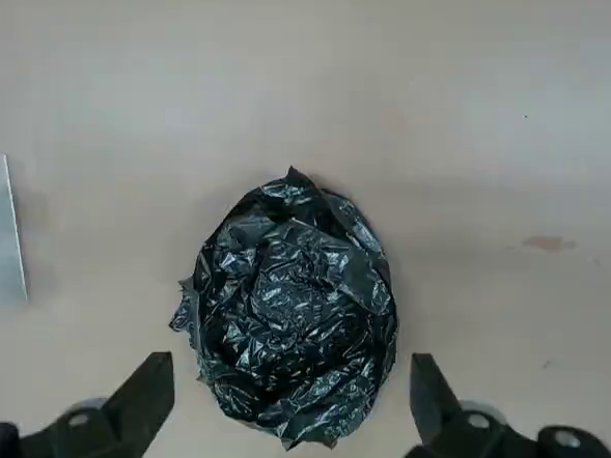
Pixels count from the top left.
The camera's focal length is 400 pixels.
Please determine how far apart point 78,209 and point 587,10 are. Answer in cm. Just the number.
77.4

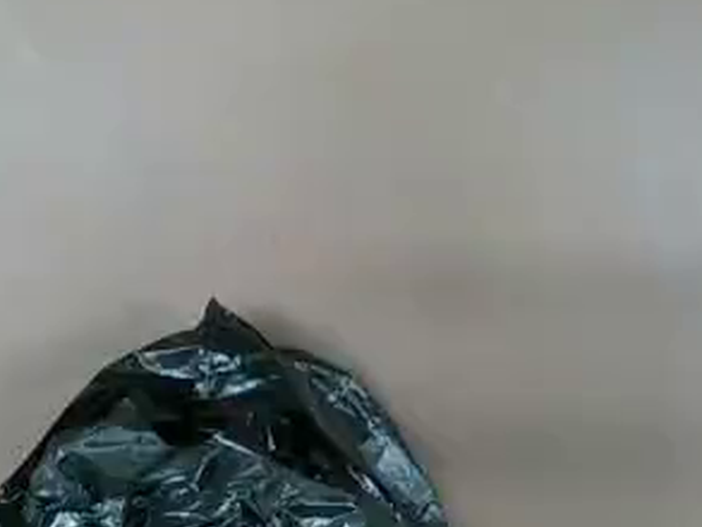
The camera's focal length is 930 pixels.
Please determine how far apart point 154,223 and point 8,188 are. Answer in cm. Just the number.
8.7

